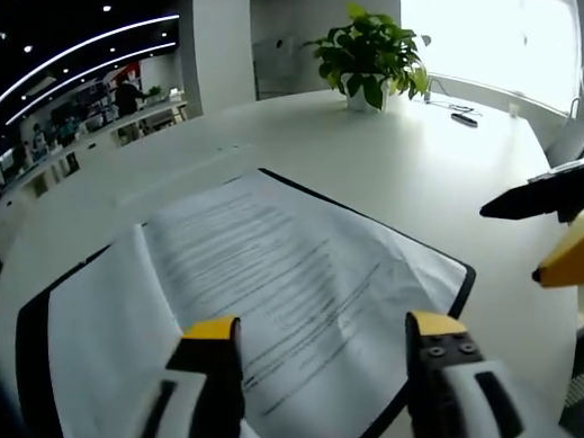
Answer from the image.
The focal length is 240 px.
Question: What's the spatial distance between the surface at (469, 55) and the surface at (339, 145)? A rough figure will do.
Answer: 207 cm

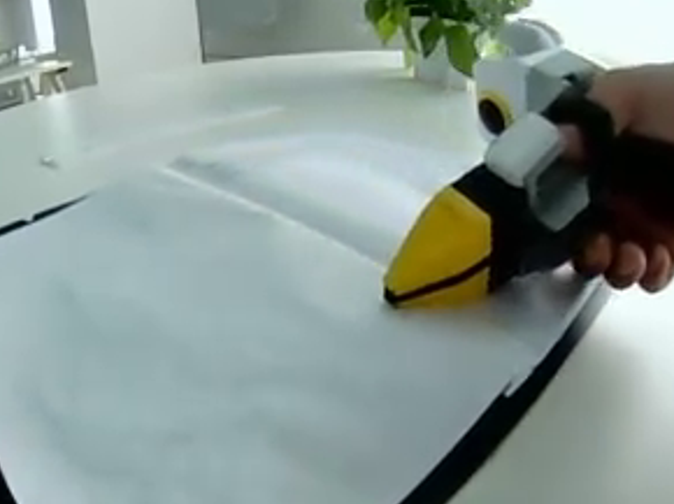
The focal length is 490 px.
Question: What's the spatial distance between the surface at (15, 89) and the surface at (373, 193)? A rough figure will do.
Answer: 398 cm

